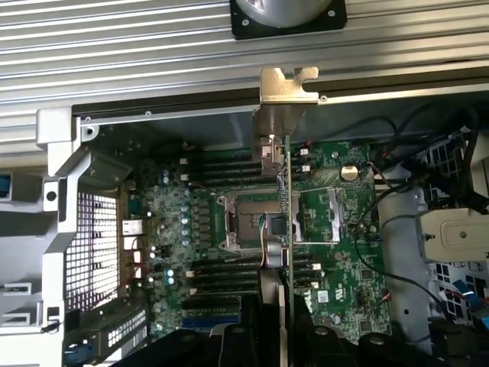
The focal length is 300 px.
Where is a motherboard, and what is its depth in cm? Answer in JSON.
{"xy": [215, 210], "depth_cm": 37.5}
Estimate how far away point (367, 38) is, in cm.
40.9
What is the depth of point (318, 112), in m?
0.258
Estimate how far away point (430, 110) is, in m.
0.265
